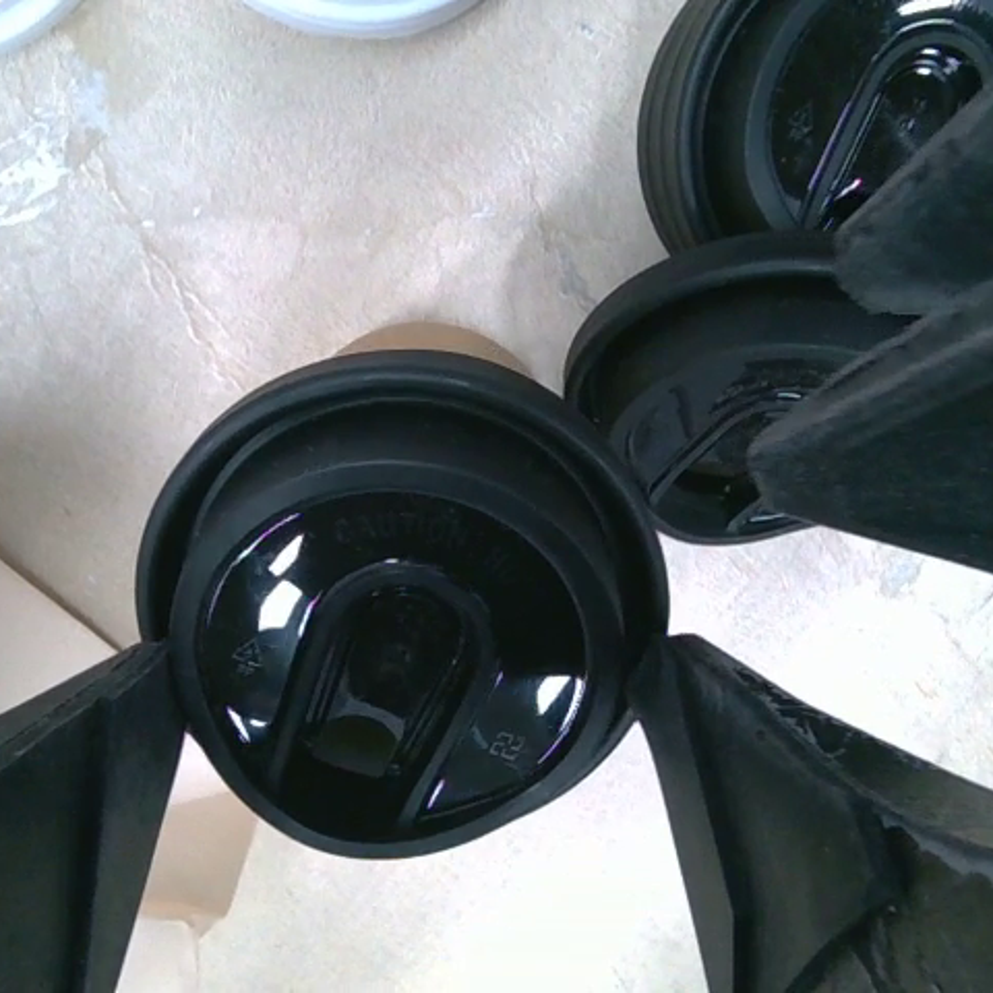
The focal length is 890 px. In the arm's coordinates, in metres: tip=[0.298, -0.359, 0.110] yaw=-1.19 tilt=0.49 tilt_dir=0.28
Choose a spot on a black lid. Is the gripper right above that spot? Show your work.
Black lid: pixel (400, 580)
Spot straight below the gripper: (419, 655)
Offset right in the picture ≈ -0.003 m
Offset up in the picture ≈ 0.020 m
Picture right, in the arm's axes = (cos(yaw), sin(yaw)) = (cos(-1.19), sin(-1.19)) = (0.372, -0.928)
Picture up, in the arm's axes = (-sin(yaw), cos(yaw)) = (0.928, 0.372)
Move = offset right * picture right + offset up * picture up = -0.003 * (0.372, -0.928) + 0.020 * (0.928, 0.372) = (0.017, 0.010) m
Goal = tip + move = (0.298, -0.359) + (0.017, 0.010) = (0.315, -0.349) m
Length of the move = sqrt(0.017^2 + 0.010^2) = 0.01972 m
Lined up (within 0.02 m)? 0.01972 < 0.02, so yes
